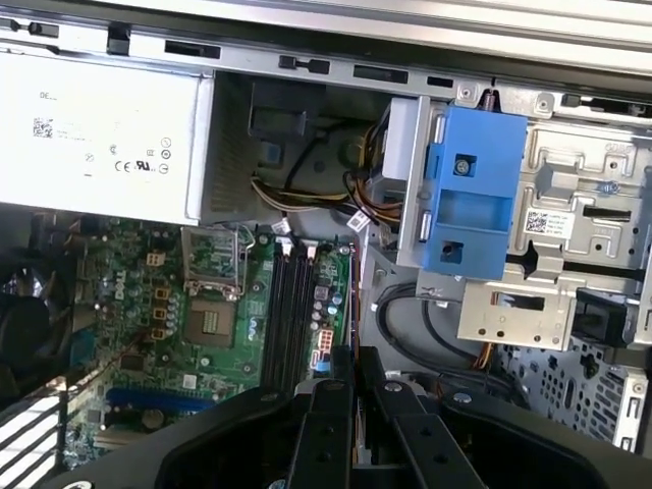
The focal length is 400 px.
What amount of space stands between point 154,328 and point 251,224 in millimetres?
127

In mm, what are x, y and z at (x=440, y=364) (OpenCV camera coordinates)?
(103, 105, 365)

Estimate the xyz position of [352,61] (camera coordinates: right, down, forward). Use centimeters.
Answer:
(1.3, -9.1, 19.5)

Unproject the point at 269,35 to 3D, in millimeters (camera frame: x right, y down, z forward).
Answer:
(-27, -101, 189)

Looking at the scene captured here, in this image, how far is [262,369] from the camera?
1.175 feet

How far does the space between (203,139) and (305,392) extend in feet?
0.474

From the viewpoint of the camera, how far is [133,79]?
0.669 feet

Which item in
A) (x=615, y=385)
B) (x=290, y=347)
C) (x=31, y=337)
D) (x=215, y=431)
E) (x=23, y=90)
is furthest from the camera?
(x=290, y=347)

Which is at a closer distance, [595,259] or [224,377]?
[595,259]

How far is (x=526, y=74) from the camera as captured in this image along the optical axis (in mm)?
191

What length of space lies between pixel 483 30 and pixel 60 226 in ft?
1.032

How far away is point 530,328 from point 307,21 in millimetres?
191

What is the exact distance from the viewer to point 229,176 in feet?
0.860

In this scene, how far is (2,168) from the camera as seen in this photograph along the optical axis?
0.208m

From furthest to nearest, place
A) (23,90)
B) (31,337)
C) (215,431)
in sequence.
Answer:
(31,337)
(23,90)
(215,431)

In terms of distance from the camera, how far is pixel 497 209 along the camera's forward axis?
20.3cm

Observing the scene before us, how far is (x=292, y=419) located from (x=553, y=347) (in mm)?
168

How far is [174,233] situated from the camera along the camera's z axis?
35.1 centimetres

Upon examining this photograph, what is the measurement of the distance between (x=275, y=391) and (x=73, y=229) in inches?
11.28

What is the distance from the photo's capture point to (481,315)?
0.212 m

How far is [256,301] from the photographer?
14.10 inches

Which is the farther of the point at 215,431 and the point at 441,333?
the point at 441,333
